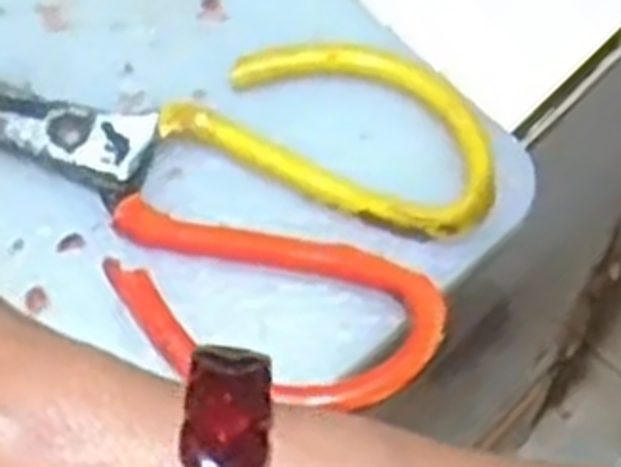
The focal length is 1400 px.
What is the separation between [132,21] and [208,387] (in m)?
0.225

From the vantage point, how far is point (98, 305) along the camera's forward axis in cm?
43.0

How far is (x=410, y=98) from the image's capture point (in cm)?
45.8

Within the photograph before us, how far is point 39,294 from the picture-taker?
43.2 centimetres

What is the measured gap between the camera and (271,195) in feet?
1.459

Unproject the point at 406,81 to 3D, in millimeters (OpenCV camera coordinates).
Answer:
(31, -50, 460)

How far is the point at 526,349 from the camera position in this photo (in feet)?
3.730

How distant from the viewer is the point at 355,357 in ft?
1.368

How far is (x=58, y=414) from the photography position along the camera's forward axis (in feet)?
0.909

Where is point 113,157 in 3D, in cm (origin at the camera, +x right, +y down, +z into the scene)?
(-6.2, -2.4, 44.9)

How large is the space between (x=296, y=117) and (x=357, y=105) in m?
0.020

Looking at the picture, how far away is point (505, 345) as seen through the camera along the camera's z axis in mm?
1152

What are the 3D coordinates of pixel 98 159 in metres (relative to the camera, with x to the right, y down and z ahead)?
(-0.067, -0.023, 0.448)

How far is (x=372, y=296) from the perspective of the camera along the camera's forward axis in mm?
422
